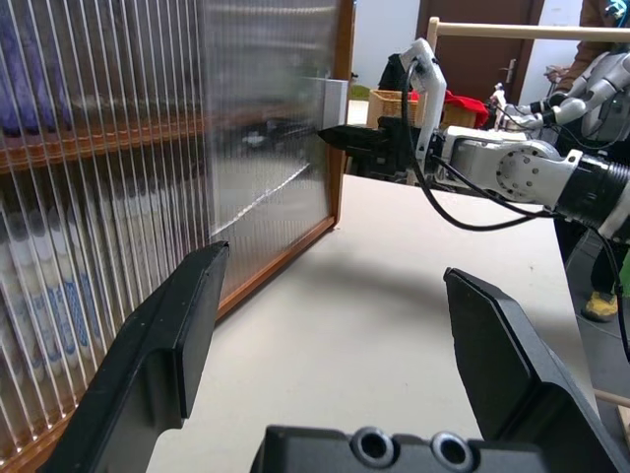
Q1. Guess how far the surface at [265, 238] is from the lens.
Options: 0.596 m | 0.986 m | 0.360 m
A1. 0.360 m

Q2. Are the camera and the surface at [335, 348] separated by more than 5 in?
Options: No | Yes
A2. Yes

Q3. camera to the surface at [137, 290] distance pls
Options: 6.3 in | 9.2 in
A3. 9.2 in

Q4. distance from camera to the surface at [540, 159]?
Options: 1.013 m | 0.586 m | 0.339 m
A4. 0.339 m

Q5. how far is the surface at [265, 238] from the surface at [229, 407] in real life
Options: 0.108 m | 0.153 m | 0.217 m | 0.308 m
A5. 0.153 m

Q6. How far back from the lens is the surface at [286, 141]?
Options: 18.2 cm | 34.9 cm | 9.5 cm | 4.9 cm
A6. 34.9 cm

